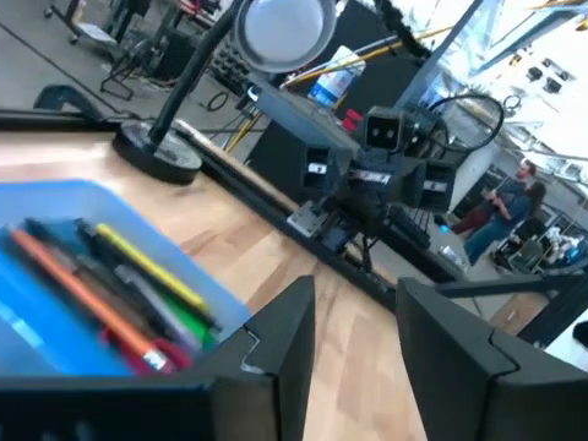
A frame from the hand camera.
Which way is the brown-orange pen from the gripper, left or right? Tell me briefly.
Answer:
Hmm, left.
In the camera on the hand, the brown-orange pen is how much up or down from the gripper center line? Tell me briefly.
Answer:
Approximately 11.9 cm down.
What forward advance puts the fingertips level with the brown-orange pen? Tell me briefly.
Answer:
13.6 cm more.
